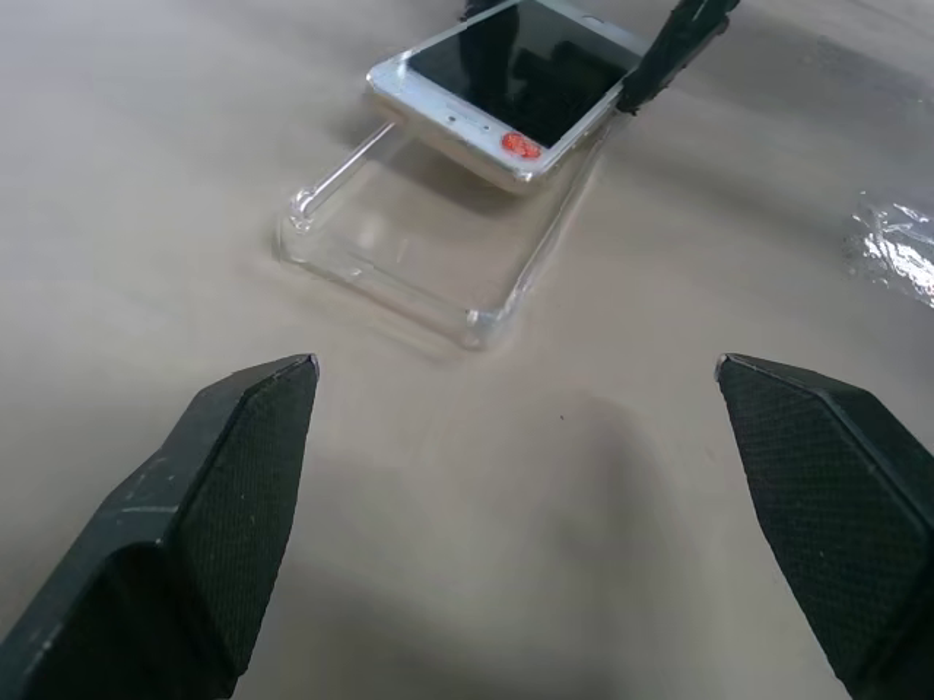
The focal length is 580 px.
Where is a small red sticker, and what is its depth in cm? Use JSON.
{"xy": [517, 145], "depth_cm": 15.2}
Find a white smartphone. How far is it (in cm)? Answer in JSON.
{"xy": [530, 110], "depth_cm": 16.5}
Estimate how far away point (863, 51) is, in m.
0.286
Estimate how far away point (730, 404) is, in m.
0.098
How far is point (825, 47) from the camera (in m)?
0.280
